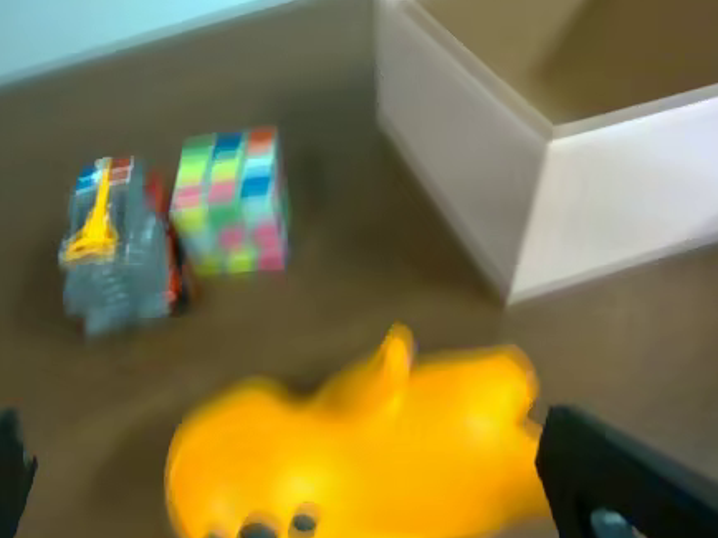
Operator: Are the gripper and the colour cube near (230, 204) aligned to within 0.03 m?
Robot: Nope
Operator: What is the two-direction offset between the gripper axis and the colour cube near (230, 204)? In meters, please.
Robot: Left by 0.031 m; down by 0.033 m
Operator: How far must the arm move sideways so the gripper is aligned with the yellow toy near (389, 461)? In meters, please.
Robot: Right by 0.036 m
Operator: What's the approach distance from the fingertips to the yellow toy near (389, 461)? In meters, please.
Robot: 0.066 m
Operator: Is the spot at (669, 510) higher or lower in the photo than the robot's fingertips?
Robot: Lower
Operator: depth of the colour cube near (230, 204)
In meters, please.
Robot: 0.285 m
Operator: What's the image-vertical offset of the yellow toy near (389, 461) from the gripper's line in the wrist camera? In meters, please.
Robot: Down by 0.079 m
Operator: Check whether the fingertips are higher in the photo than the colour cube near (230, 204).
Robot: Nope
